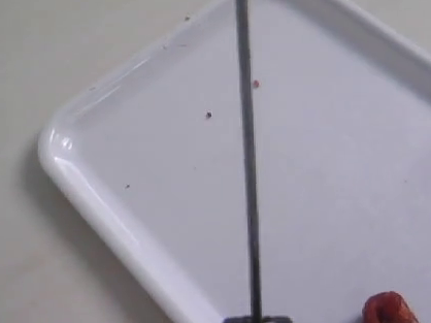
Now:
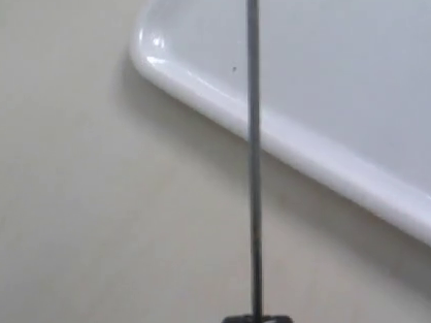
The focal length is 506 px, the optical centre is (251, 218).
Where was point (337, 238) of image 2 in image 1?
out of view
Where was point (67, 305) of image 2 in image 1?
out of view
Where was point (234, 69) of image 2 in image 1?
[126, 188]
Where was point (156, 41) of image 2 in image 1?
[64, 142]
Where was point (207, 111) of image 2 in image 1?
[90, 220]
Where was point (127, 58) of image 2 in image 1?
[35, 146]
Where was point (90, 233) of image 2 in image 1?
out of view
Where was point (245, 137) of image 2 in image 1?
[117, 252]
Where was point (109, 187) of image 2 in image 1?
out of view
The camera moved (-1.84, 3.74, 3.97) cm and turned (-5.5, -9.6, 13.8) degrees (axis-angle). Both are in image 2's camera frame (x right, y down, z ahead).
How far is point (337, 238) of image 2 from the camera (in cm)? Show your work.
In image 1: out of view, so can't triangulate
Depth: about 19.5 cm
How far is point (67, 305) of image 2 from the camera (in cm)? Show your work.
In image 1: out of view, so can't triangulate
Depth: about 22.5 cm
